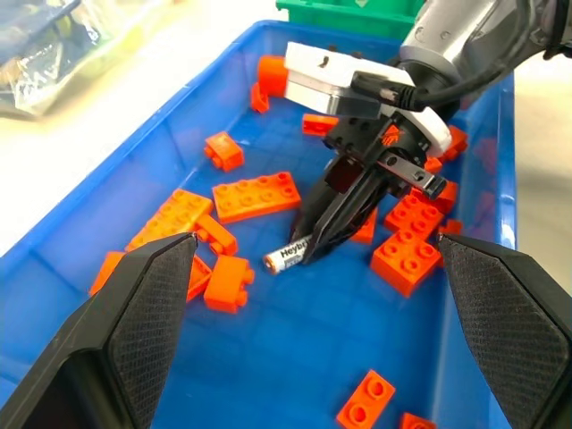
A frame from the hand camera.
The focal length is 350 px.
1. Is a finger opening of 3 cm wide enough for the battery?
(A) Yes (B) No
(A)
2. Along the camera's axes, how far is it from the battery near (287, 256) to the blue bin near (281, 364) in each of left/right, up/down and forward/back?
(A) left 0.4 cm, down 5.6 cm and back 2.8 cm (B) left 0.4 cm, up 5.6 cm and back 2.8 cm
(A)
